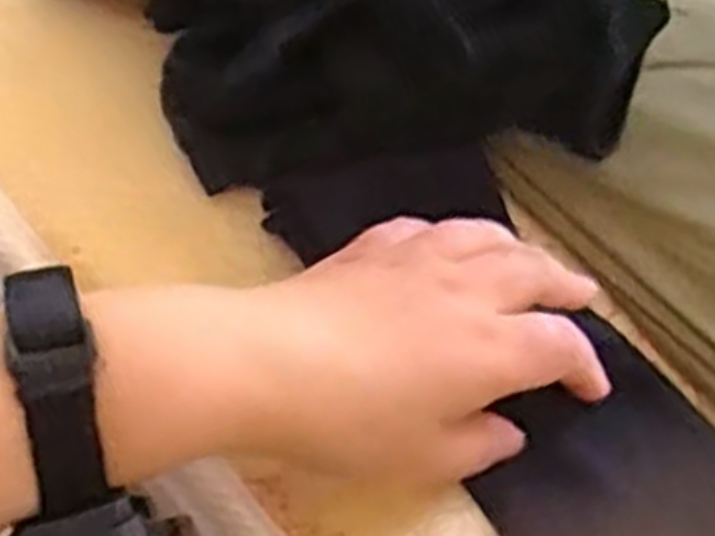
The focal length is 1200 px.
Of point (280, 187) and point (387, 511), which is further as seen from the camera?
point (280, 187)

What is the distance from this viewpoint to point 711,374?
1.560 feet

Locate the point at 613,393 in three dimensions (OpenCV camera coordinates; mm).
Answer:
(95, 46, 462)

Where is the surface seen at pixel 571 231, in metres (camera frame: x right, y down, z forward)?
(0.084, -0.015, 0.486)

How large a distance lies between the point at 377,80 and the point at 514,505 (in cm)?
16.8

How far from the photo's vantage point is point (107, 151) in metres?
0.491

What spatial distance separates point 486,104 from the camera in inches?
18.81

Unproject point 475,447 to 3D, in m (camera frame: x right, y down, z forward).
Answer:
(0.040, 0.061, 0.422)

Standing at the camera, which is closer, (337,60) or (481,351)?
(481,351)

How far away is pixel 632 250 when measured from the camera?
483mm

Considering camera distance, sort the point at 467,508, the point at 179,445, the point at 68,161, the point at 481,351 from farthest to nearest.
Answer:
the point at 68,161 > the point at 467,508 > the point at 481,351 > the point at 179,445

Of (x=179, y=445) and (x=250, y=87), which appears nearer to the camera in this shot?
(x=179, y=445)

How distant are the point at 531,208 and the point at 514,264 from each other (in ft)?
0.157

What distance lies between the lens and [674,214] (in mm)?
484

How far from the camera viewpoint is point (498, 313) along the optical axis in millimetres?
417

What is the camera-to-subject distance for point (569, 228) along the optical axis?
1.595 ft

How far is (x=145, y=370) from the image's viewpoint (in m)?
0.351

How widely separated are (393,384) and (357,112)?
0.135m

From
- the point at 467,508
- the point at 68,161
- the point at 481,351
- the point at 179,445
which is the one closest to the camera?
the point at 179,445

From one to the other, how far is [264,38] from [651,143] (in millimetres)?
160

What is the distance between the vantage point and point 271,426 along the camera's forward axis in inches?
14.70

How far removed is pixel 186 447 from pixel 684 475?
0.192m

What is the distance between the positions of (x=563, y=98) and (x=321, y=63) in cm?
9.6
